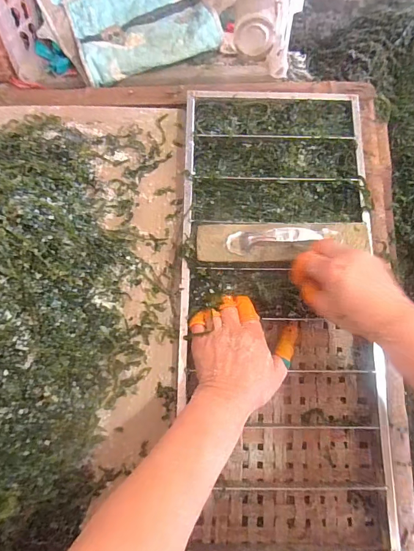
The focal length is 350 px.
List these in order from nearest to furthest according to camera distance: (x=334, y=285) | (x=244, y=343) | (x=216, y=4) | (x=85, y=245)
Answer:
(x=334, y=285) < (x=244, y=343) < (x=85, y=245) < (x=216, y=4)

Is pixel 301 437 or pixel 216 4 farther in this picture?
pixel 216 4

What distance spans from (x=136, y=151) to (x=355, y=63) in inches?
16.66

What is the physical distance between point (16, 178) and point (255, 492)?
1.570ft

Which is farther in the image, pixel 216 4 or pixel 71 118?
pixel 216 4

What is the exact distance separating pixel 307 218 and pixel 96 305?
0.293 meters

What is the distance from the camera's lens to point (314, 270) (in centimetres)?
37.2

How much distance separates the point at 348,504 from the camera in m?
0.400

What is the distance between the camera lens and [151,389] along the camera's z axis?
421mm

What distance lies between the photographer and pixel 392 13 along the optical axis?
0.620 meters

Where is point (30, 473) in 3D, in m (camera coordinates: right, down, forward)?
(-0.188, 0.212, 0.379)

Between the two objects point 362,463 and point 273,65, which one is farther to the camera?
point 273,65

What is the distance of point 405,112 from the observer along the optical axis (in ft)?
1.861

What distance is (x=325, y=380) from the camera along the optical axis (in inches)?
16.94

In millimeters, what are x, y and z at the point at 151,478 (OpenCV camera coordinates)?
(-48, 177, 305)

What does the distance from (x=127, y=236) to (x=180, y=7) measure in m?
0.422

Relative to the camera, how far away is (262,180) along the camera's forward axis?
468 mm

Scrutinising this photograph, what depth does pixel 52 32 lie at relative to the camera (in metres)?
0.596

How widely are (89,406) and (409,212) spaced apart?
1.677 feet

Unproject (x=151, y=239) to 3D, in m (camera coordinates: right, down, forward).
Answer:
(-0.073, -0.048, 0.465)

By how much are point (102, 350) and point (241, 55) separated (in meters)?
0.512

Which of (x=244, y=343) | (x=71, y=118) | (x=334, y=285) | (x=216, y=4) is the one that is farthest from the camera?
(x=216, y=4)

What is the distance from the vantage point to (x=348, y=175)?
1.540 ft
